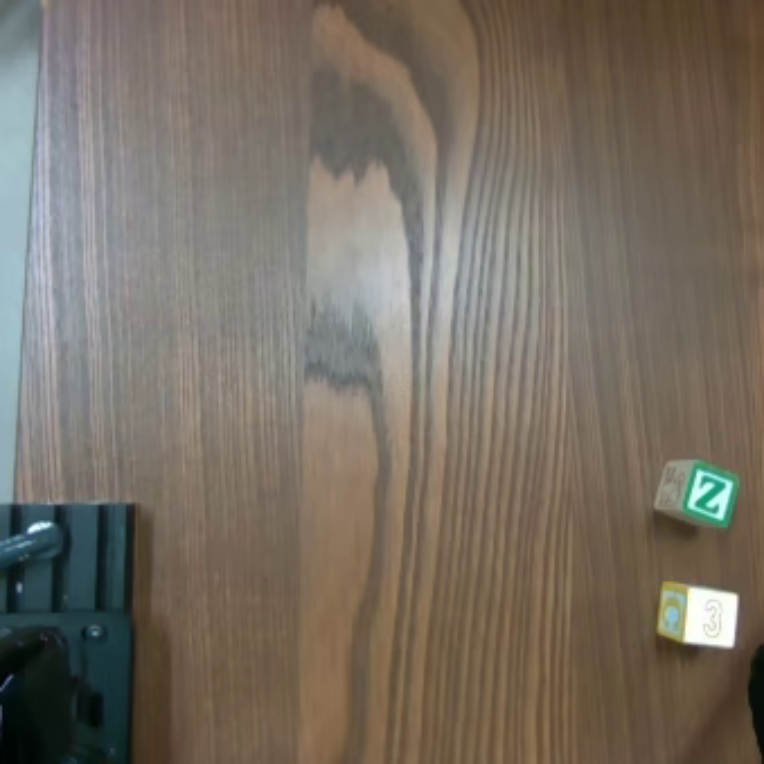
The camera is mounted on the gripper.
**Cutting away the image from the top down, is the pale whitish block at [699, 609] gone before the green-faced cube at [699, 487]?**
No

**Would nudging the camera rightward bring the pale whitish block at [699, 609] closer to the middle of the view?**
Yes

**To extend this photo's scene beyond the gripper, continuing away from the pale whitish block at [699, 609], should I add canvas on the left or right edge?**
Left

